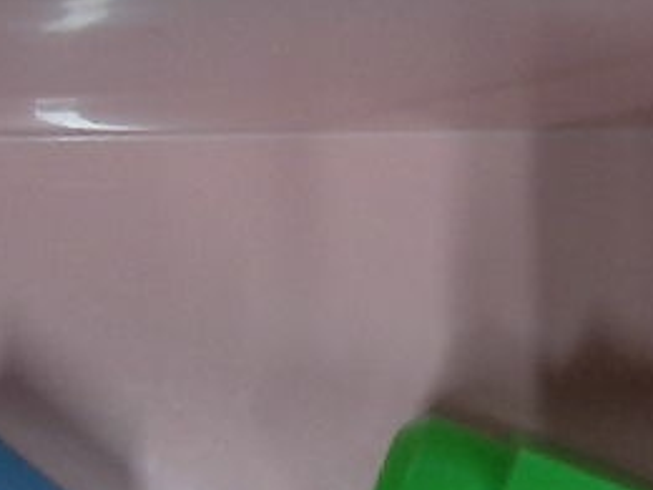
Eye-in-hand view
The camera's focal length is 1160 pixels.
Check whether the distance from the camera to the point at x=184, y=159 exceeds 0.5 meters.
No.
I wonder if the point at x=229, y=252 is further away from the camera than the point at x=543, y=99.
Yes.
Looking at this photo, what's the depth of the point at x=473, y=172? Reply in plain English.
It's roughly 0.227 meters from the lens.
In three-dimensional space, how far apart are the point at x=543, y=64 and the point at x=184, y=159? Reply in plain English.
Estimated: 0.090 meters.
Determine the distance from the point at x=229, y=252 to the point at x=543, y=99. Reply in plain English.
Looks like 0.072 meters.
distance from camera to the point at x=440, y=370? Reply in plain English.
The point at x=440, y=370 sits about 0.228 meters away.
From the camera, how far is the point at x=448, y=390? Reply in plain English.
About 0.228 meters from the camera.
